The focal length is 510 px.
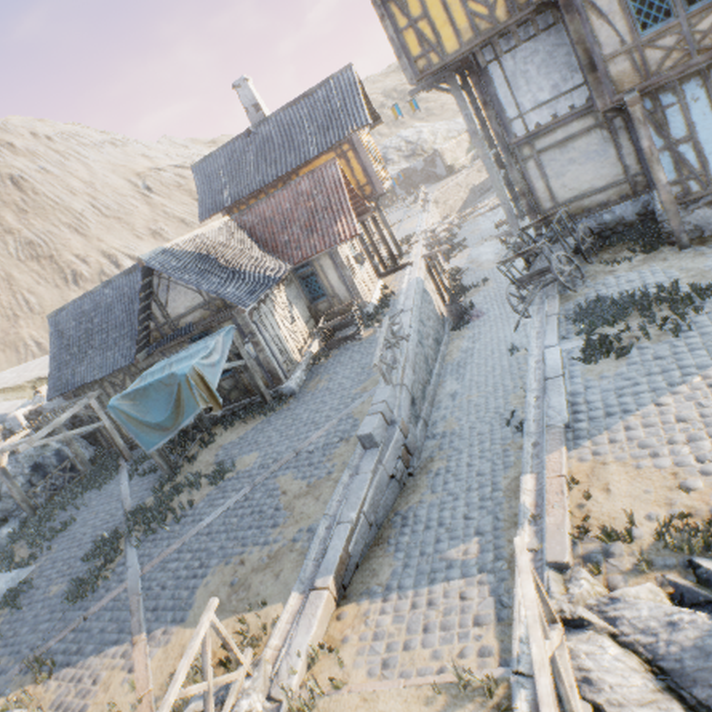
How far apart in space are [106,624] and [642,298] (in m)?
13.3

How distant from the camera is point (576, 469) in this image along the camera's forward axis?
8.56 m

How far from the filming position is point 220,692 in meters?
7.40

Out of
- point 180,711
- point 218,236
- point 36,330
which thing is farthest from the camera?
point 36,330

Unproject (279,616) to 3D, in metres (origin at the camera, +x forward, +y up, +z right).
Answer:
(8.40, -4.14, -1.29)

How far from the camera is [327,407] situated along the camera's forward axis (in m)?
15.2

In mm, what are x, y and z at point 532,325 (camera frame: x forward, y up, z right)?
(13584, 828, 4354)

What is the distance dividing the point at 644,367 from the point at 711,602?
16.7ft

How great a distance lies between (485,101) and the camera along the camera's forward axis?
1575cm

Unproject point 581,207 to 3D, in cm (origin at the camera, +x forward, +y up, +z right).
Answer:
(1631, 462, 677)

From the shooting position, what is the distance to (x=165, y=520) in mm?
13367

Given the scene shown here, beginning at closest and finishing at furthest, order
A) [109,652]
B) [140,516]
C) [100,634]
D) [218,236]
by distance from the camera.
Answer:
[109,652], [100,634], [140,516], [218,236]

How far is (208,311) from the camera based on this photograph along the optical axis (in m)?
17.1

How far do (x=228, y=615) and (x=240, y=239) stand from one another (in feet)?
50.9

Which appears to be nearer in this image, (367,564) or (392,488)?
(367,564)

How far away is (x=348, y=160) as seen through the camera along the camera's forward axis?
2406 centimetres

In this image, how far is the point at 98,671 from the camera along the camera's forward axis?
365 inches

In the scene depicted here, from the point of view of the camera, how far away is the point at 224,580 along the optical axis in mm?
10020

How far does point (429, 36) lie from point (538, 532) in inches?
536

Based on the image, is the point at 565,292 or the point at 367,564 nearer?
the point at 367,564

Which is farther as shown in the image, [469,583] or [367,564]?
[367,564]

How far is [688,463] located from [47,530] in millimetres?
18141

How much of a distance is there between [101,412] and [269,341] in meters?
7.28
